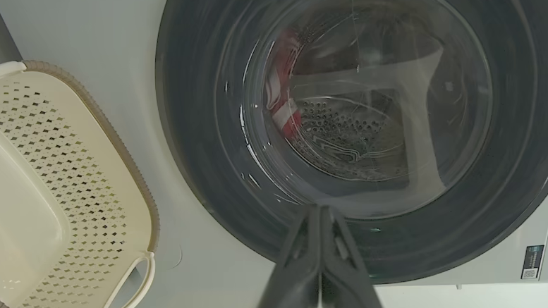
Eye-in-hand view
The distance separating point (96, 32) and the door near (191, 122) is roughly 14.1 centimetres.
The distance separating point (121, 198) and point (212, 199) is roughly 13.6 centimetres.
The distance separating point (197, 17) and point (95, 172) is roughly 23.9 centimetres.
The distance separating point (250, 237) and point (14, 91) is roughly 29.6 centimetres.
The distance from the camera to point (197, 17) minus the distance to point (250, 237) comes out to -8.5 centimetres.
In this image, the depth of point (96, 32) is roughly 41.2 centimetres.
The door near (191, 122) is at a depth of 40.2 centimetres.
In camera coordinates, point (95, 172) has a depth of 46.2 centimetres.
